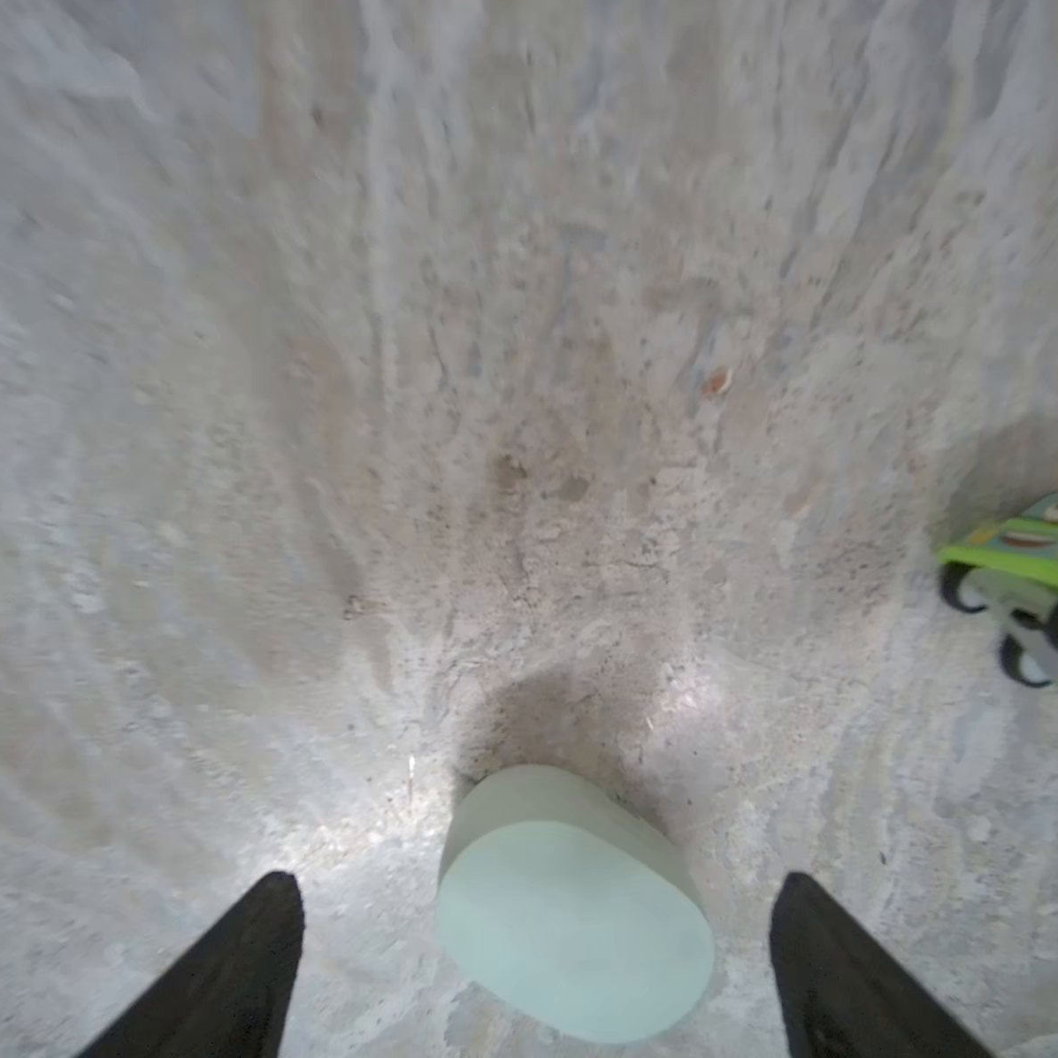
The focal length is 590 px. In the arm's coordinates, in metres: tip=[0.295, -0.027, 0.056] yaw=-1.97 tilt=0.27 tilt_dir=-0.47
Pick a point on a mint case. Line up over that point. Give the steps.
Mint case: pixel (570, 925)
Spot straight below the gripper: (530, 826)
Error right in the image ≈ 0.008 m
Error up in the image ≈ -0.021 m
Image right, in the arm's axes = (cos(yaw), sin(yaw)) = (cos(-1.97), sin(-1.97)) = (-0.389, -0.921)
Image up, in the arm's axes = (-sin(yaw), cos(yaw)) = (0.921, -0.389)
Move = error right × image right + error up × image up = 0.008 × (-0.389, -0.921) + (-0.021) × (0.921, -0.389) = (-0.022, 0.001) m
Target = tip + move = (0.295, -0.027) + (-0.022, 0.001) = (0.273, -0.026) m
Distance to move = √((-0.022)² + 0.001²) = 0.022 m
Lined up before the move (within 0.02 m)? 0.022 ≥ 0.02, so no
